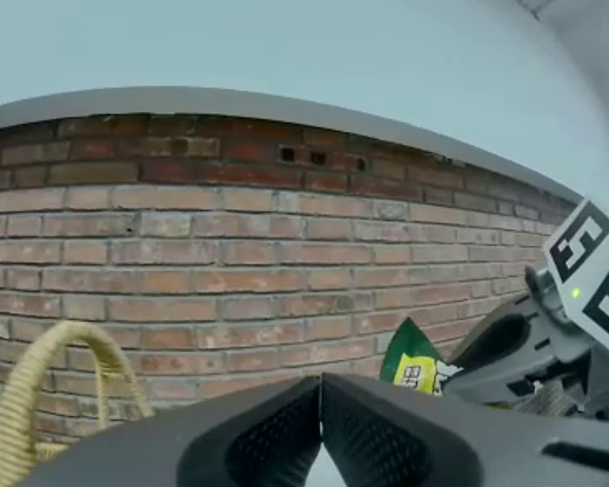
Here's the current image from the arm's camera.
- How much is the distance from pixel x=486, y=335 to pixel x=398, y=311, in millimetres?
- 447 mm.
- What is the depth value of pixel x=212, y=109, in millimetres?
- 472 mm.
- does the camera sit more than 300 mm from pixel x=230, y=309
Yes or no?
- Yes.
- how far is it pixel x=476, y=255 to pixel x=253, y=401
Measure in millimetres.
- 872 mm.
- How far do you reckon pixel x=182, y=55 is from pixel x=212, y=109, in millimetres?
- 123 mm.
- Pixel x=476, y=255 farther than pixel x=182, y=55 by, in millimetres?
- 337 mm.
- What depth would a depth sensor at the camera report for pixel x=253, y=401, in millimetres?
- 75 mm.
